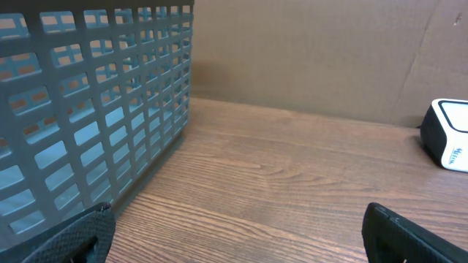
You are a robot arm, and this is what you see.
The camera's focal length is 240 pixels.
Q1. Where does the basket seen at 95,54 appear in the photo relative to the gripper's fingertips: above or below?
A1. Above

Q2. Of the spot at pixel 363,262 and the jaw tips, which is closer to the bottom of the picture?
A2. The spot at pixel 363,262

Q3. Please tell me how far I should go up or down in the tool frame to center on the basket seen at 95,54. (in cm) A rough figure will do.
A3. Up 4 centimetres

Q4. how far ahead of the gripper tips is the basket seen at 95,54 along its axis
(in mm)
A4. Around 143 millimetres

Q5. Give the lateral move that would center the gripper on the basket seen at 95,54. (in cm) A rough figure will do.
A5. Left 12 centimetres

